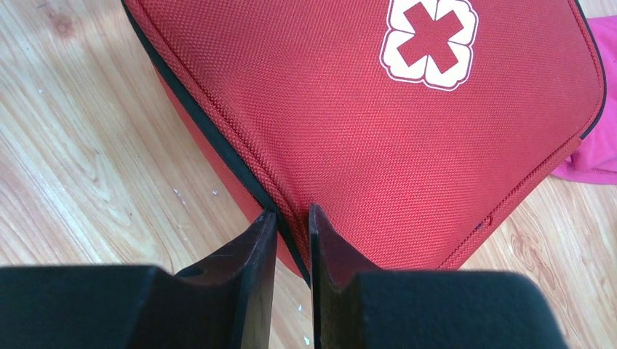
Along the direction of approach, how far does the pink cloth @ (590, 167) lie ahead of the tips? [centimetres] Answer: 12.8 cm
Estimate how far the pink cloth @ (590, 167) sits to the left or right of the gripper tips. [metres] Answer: right: 0.297 m
